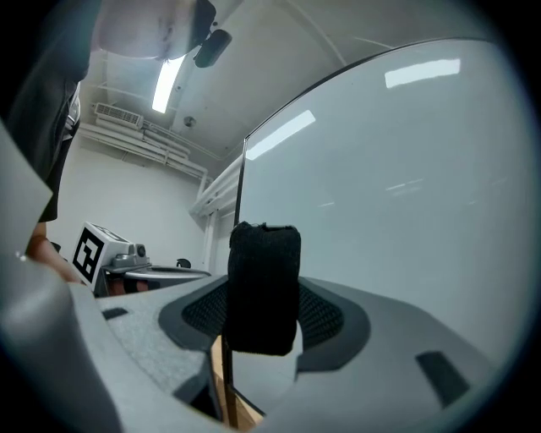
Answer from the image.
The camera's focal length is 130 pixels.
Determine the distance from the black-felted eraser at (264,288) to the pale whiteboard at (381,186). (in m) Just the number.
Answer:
0.200
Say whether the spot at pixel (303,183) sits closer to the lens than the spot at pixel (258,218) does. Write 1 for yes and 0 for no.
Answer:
1
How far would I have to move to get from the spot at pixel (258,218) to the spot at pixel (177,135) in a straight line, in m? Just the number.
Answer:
2.812
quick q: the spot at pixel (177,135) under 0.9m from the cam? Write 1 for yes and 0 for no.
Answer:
0
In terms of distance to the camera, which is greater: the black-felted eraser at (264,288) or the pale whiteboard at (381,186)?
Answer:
pale whiteboard
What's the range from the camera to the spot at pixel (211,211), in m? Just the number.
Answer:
2.210
